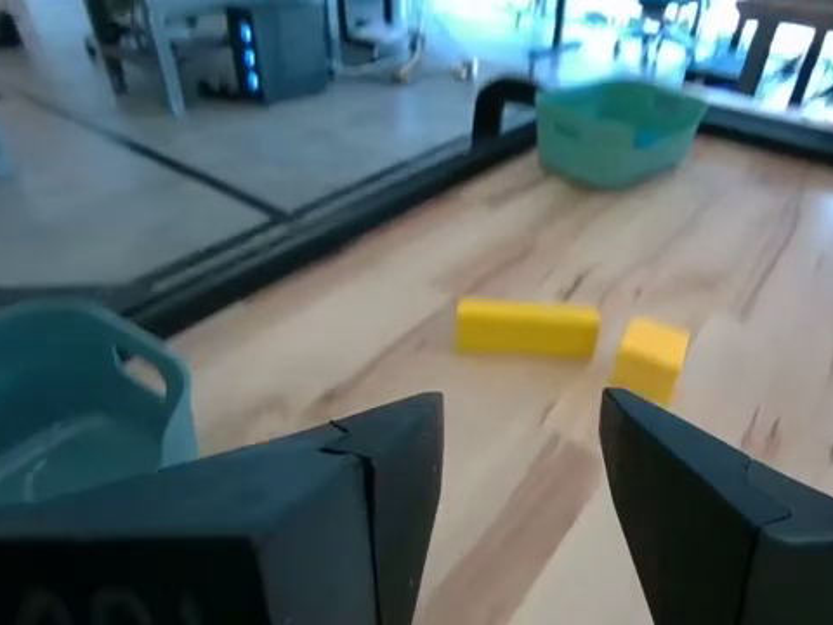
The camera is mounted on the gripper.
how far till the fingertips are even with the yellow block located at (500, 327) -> About 18.2 cm.
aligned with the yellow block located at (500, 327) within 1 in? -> No.
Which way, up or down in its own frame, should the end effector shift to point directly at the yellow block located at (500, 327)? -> Down.
